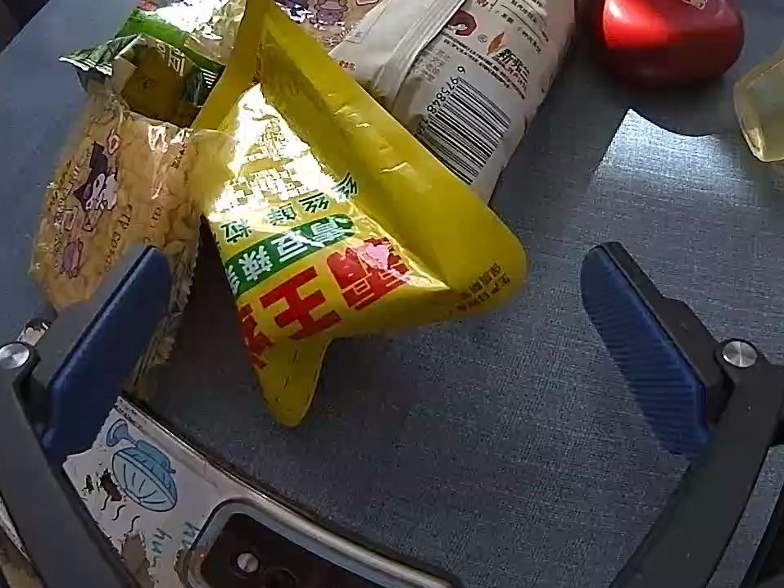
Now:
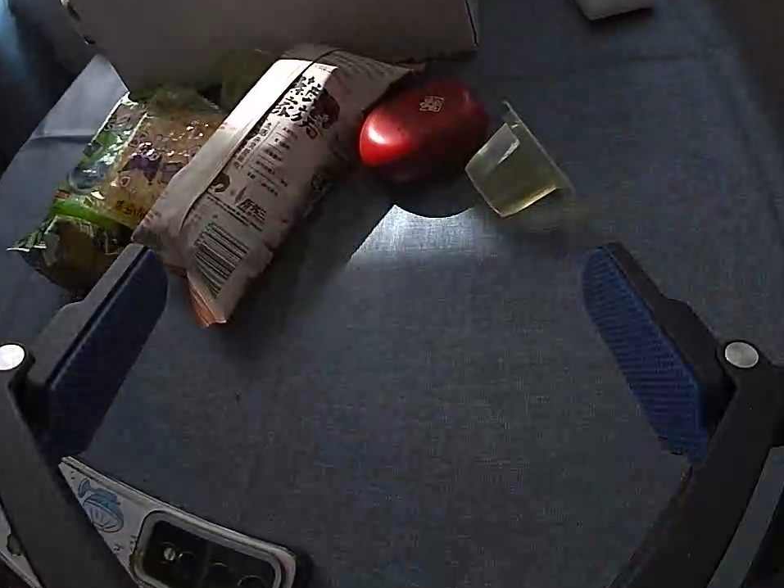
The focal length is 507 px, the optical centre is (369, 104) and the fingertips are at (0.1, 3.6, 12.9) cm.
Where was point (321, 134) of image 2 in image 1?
out of view
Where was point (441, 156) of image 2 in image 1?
[693, 64]
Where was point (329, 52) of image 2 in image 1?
out of view
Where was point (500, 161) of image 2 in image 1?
out of view
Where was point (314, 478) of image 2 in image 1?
[494, 474]
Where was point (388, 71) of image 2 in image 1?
out of view
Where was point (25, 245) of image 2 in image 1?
[85, 61]
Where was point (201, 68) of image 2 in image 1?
out of view
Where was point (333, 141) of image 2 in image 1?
[576, 3]
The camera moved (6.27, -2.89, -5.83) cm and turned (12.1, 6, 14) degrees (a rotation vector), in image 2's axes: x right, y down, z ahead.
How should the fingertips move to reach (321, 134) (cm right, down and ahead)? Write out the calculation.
In image 1: out of view, so can't triangulate
Depth: about 23.0 cm
Right of the camera = (x - centre x) * depth / focal length = (321 - 369) * 23.0 / 507 = -2.2 cm
Down from the camera = (y - centre y) * depth / focal length = (134 - 104) * 23.0 / 507 = 1.4 cm
From the fingertips = (right, down, depth) - fingertips = (-2.2, 1.4, 23.0) - (0.1, 3.6, 12.9) = (-2.3, -2.2, 10.1) cm
Between the fingers? no
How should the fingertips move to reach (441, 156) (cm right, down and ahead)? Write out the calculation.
In image 1: (693, 64)
Lens distortion: too large to triangulate
Depth: about 22.0 cm
Right of the camera = (x - centre x) * depth / focal length = (441 - 369) * 22.0 / 507 = 3.1 cm
Down from the camera = (y - centre y) * depth / focal length = (156 - 104) * 22.0 / 507 = 2.3 cm
From the fingertips = (right, down, depth) - fingertips = (3.1, 2.3, 22.0) - (0.1, 3.6, 12.9) = (3.0, -1.3, 9.1) cm
Between the fingers? no
